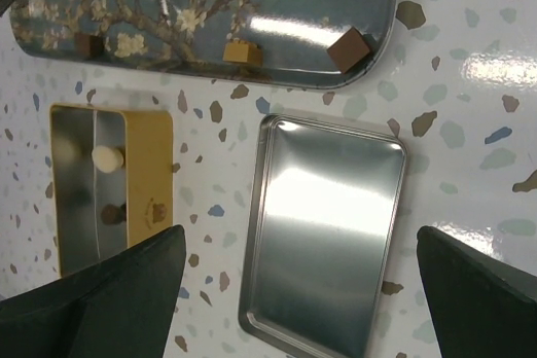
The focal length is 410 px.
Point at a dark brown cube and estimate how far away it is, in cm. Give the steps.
Pixel: (350, 49)
Edges: (334, 62), (363, 38)
Size in pixels = √((363 - 334)² + (62 - 38)²) = 38 px
True size ≈ 2.4 cm
Depth = focal length · true size / size in pixels = 410 · 2.4 / 38 = 25.9 cm
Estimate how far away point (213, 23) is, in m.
0.33
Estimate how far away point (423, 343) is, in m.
0.29
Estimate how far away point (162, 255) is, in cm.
12.4
